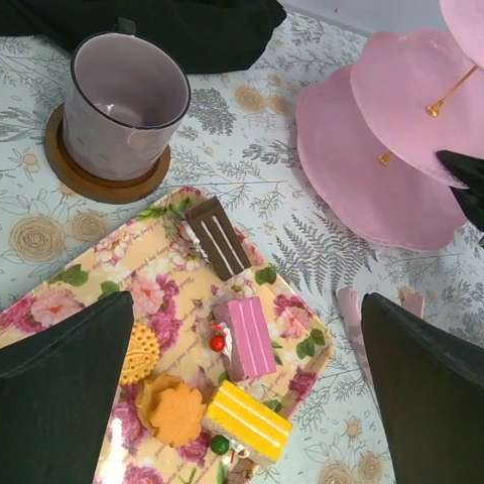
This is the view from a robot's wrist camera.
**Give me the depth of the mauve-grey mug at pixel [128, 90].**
37.4 cm.

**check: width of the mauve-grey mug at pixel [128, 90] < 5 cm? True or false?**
False.

